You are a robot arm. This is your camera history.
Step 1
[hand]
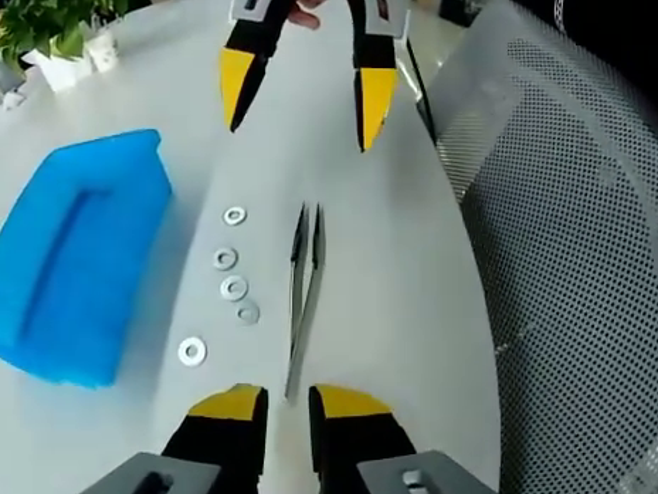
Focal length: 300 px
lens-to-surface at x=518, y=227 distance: 19.3 cm
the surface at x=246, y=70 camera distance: 14.0 cm
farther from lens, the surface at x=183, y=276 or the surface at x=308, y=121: The surface at x=308, y=121
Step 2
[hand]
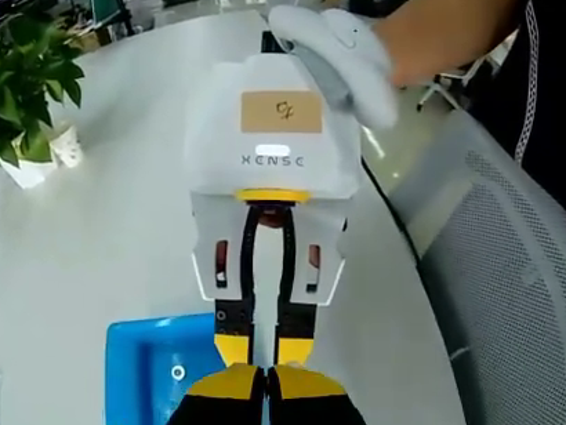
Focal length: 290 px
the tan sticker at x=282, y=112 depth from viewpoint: 8.8 cm
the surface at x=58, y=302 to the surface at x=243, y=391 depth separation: 20.4 cm
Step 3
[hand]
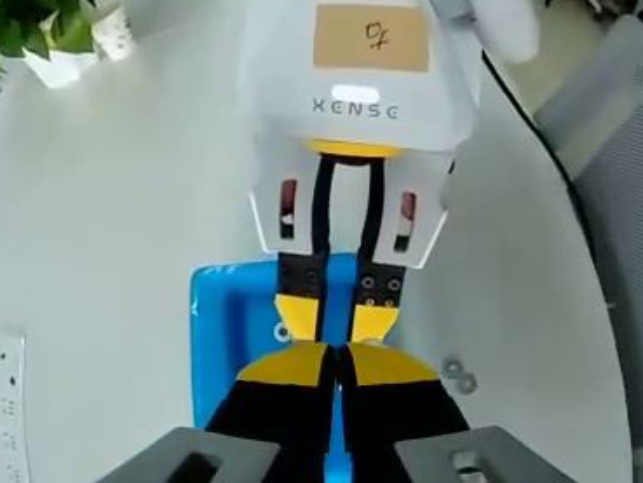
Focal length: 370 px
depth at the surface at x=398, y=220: 15.4 cm
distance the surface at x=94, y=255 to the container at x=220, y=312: 16.1 cm
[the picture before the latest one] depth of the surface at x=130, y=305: 29.0 cm
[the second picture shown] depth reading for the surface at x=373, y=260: 32.1 cm
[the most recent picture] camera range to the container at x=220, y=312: 27.9 cm
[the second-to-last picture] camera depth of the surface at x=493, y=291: 24.4 cm
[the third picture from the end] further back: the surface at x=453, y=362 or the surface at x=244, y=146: The surface at x=244, y=146
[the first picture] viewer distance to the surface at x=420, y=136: 25.4 cm
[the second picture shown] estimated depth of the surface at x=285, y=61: 9.2 cm
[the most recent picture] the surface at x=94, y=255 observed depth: 32.5 cm
